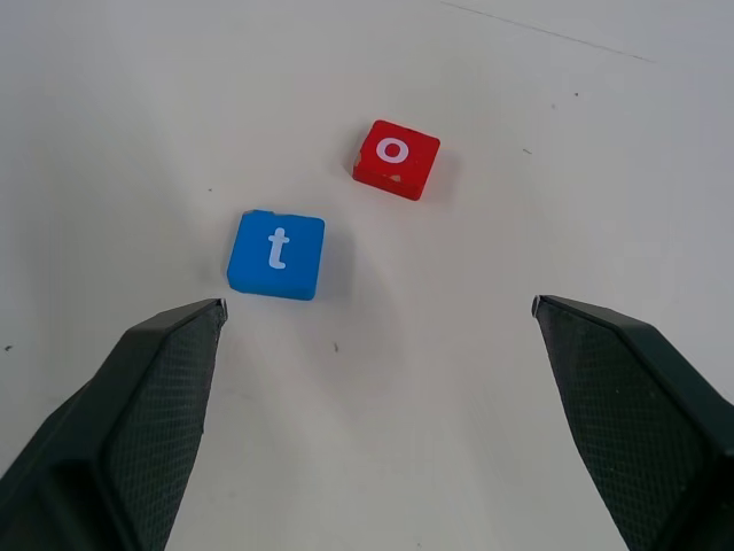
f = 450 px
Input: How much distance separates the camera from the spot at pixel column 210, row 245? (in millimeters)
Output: approx. 181 millimeters
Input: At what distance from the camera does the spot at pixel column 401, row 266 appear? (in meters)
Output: approx. 0.186 meters
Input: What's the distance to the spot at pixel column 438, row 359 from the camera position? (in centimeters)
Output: approx. 17.1 centimeters
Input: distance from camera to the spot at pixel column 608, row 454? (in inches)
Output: approx. 2.9 inches
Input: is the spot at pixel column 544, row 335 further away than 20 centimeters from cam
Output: nope
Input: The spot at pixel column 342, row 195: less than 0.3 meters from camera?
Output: yep
